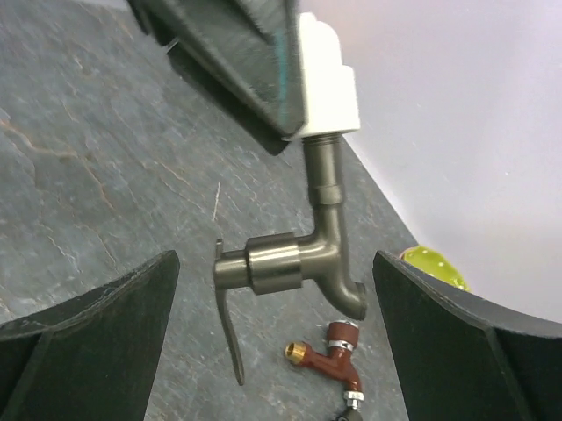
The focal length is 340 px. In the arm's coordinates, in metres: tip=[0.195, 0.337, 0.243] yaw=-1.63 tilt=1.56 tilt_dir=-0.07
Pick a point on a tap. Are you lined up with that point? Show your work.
Tap: at (307, 264)
Spot straight below the gripper: (250, 280)
Offset right in the image: about 0.023 m
Offset up in the image: about 0.008 m
Image right, in the arm's axes = (cos(yaw), sin(yaw)) = (cos(-1.63), sin(-1.63)) = (-0.059, -0.998)
Image up, in the arm's axes = (-sin(yaw), cos(yaw)) = (0.998, -0.059)
Move = offset right * image right + offset up * image up = 0.023 * (-0.059, -0.998) + 0.008 * (0.998, -0.059) = (0.007, -0.023) m
New position = tip + move = (0.195, 0.337) + (0.007, -0.023) = (0.202, 0.314) m
Length of the move = sqrt(0.007^2 + (-0.023)^2) = 0.024 m
Lined up (within 0.02 m)? 0.024 >= 0.02, so no
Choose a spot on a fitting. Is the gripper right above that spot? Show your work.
Fitting: at (329, 83)
Spot straight below the gripper: (250, 280)
Offset right in the image: about -0.003 m
Offset up in the image: about 0.064 m
Image right, in the arm's axes = (cos(yaw), sin(yaw)) = (cos(-1.63), sin(-1.63)) = (-0.059, -0.998)
Image up, in the arm's axes = (-sin(yaw), cos(yaw)) = (0.998, -0.059)
Move = offset right * image right + offset up * image up = -0.003 * (-0.059, -0.998) + 0.064 * (0.998, -0.059) = (0.064, -0.001) m
New position = tip + move = (0.195, 0.337) + (0.064, -0.001) = (0.259, 0.336) m
Length of the move = sqrt(0.064^2 + (-0.001)^2) = 0.064 m
Lined up (within 0.02 m)? 0.064 >= 0.02, so no
